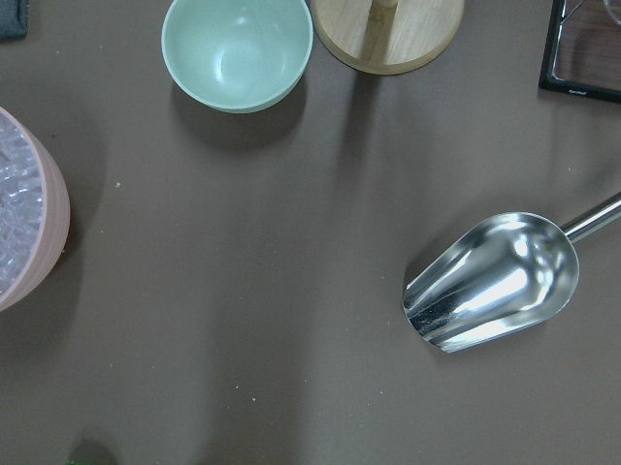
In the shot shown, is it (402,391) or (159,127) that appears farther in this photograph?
(159,127)

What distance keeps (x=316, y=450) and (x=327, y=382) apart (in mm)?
62

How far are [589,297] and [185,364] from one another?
380mm

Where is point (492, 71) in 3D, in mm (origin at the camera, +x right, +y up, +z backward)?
(177, 157, -438)

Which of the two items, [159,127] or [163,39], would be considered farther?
[159,127]

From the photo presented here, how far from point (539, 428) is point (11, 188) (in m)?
0.507

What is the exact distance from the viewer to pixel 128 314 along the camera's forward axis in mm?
431

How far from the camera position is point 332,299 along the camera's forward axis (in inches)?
16.64

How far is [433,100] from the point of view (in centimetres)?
43.8

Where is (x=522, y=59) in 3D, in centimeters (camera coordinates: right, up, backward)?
(20.6, 16.8, -43.8)

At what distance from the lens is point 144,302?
0.431 metres

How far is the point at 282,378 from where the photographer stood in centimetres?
41.7

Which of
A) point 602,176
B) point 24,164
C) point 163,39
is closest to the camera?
point 24,164

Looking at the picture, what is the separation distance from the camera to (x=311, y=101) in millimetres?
444

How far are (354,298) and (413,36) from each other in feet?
0.855

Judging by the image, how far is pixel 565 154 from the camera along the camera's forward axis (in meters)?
0.426

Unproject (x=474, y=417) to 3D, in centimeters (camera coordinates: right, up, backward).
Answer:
(14.7, -16.8, -40.5)

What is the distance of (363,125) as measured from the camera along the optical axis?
439 millimetres

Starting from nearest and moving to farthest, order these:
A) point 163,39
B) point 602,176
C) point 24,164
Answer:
point 24,164, point 163,39, point 602,176

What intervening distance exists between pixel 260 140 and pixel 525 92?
0.262m

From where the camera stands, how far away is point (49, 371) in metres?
0.429

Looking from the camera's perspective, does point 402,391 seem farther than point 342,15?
No

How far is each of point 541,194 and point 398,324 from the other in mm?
183
